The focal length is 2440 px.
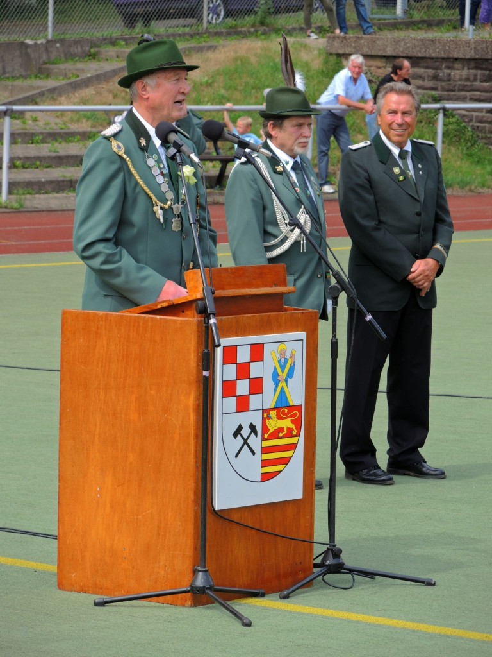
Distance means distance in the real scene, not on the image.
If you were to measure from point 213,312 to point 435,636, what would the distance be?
1.30 meters

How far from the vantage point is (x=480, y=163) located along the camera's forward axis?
4341cm

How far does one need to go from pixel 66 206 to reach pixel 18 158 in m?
2.85

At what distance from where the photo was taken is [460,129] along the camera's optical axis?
43808 millimetres

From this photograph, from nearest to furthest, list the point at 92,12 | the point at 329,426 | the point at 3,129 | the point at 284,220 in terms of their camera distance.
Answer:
the point at 284,220 → the point at 329,426 → the point at 3,129 → the point at 92,12

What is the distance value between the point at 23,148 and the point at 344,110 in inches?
198

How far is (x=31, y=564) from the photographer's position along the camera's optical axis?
9330 mm

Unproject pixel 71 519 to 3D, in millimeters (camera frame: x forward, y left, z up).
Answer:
(8547, 612, -668)

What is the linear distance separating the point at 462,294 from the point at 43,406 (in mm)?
9384

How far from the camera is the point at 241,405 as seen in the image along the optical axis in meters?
8.25

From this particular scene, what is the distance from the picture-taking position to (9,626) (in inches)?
315

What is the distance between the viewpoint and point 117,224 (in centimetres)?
898

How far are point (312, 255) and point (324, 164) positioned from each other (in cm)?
2555

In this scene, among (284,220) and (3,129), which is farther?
(3,129)

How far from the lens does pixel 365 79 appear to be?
37.9m

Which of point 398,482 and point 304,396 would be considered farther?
point 398,482

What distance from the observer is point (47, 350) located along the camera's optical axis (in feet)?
58.2

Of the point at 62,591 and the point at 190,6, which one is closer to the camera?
the point at 62,591

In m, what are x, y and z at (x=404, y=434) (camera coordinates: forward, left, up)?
(12.34, -0.80, -0.53)

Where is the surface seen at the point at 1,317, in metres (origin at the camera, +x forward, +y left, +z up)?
(20.01, 2.01, 0.09)

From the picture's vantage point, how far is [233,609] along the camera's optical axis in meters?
8.10

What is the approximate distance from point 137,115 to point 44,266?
16655mm

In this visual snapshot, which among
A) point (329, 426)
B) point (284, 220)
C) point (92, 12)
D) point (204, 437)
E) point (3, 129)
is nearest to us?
point (204, 437)
